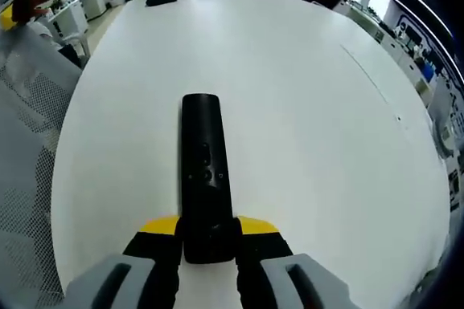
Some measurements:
required jaw opening for the narrow black remote control = 37 mm
